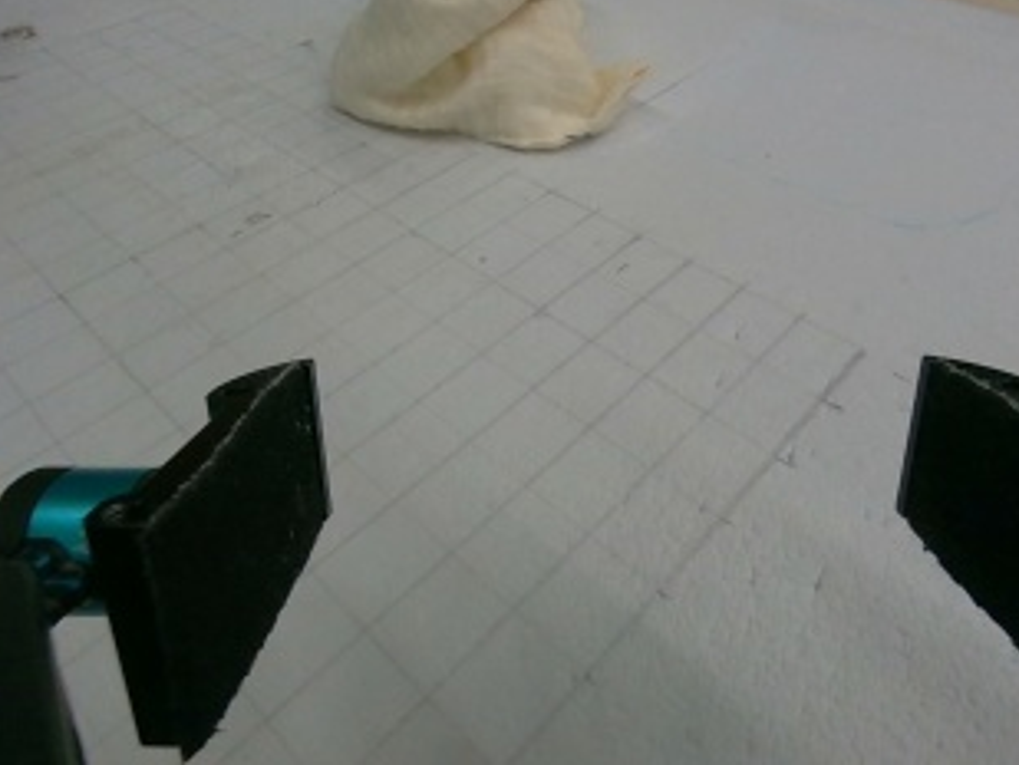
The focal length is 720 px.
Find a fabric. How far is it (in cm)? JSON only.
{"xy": [463, 61], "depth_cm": 26.2}
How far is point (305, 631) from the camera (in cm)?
14.6
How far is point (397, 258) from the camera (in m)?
0.228
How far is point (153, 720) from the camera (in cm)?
6.5
